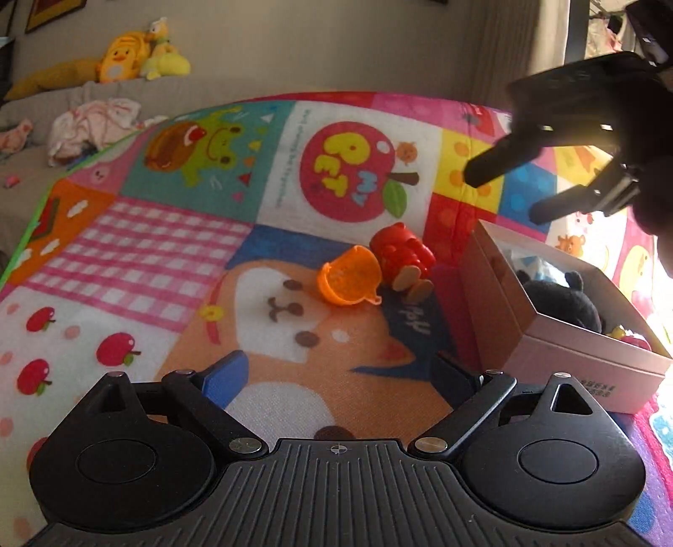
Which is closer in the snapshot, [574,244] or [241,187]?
[241,187]

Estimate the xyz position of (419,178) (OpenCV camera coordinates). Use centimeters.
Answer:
(10.2, -12.3, 36.5)

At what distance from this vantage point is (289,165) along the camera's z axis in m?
0.353

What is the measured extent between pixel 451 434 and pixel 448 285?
10.59 inches

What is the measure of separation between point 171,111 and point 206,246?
89.8 centimetres

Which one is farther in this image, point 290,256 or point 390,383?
point 290,256

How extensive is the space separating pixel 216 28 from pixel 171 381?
137.6 cm

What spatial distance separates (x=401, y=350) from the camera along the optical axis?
217mm

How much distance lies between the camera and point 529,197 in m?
0.372

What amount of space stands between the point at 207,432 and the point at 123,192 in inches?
15.11

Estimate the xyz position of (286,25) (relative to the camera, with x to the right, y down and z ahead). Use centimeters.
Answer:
(-19.4, -96.4, 90.0)

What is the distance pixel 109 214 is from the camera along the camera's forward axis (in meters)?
0.300

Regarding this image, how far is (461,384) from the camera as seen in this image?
109 mm

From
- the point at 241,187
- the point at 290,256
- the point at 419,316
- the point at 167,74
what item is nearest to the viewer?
the point at 419,316

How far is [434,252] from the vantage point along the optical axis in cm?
37.2

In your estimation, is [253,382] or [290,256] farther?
[290,256]

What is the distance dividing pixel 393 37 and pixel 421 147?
927 millimetres

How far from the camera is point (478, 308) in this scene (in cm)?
25.5

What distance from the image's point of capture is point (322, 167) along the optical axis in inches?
14.05

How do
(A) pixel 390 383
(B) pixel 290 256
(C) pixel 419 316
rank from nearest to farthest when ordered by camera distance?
(A) pixel 390 383 → (C) pixel 419 316 → (B) pixel 290 256

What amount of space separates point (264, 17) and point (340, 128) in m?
1.016

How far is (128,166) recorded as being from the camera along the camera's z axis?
33.3 centimetres

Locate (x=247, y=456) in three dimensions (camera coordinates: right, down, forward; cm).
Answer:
(-1.9, 3.9, 5.9)
